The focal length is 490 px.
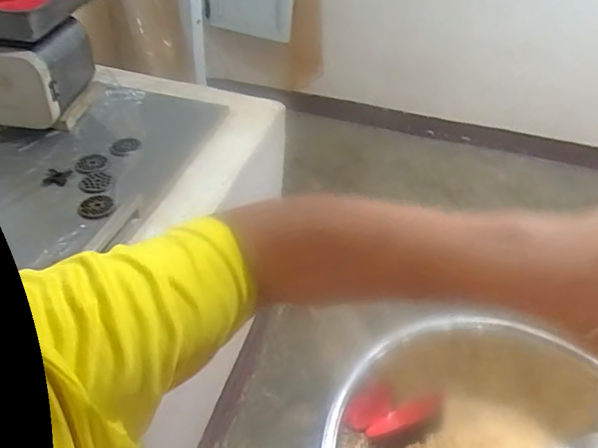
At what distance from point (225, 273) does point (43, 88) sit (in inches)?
36.86

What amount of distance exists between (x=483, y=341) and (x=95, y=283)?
770mm

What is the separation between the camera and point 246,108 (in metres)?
1.345

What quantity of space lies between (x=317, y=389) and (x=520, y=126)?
1795 millimetres

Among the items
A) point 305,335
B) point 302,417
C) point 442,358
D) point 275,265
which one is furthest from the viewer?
point 305,335

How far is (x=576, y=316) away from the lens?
24.0 cm

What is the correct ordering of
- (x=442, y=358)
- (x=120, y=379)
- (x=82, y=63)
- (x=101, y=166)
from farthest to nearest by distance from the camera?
(x=82, y=63)
(x=101, y=166)
(x=442, y=358)
(x=120, y=379)

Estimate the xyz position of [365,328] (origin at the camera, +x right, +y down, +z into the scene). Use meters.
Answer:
(0.229, 0.357, 1.683)

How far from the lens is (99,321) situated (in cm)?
26.2

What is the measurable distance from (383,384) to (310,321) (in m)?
0.836

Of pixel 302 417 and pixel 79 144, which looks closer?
pixel 79 144

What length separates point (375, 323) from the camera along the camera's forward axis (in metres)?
1.684

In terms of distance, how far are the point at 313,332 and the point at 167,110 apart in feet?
2.924

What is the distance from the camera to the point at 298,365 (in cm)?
163.0

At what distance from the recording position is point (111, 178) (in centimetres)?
104.9

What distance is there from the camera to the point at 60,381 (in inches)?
8.94

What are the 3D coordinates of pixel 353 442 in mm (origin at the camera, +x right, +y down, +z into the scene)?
(104, 418, 938)

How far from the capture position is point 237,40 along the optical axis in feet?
8.518

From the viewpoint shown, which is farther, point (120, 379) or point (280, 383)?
point (280, 383)

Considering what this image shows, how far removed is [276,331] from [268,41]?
1597mm

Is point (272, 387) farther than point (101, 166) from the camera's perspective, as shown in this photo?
Yes

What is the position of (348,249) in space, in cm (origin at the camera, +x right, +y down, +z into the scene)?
(3.2, 1.7, 31.7)

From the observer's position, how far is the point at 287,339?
1.709 metres
